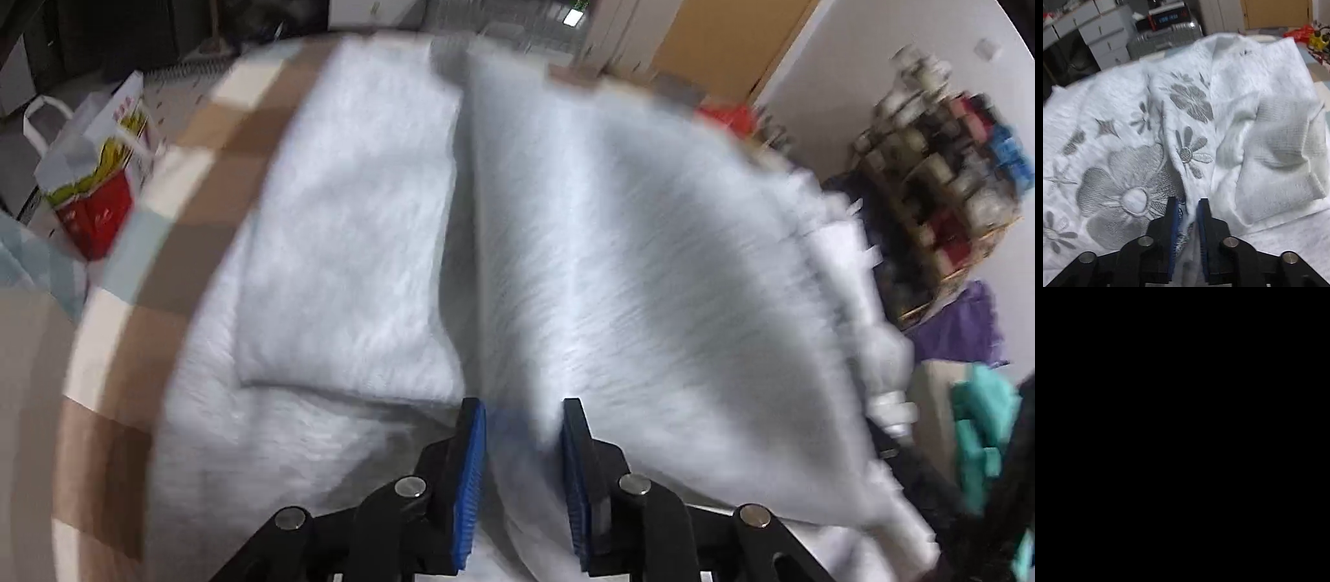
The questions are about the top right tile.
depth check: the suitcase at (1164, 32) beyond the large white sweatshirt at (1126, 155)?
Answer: yes
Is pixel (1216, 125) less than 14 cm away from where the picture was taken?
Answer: no
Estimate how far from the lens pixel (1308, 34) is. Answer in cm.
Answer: around 106.3 cm
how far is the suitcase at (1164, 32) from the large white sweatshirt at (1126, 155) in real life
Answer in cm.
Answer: around 99.3 cm
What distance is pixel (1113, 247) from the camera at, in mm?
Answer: around 127 mm
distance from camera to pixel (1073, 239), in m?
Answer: around 0.130 m
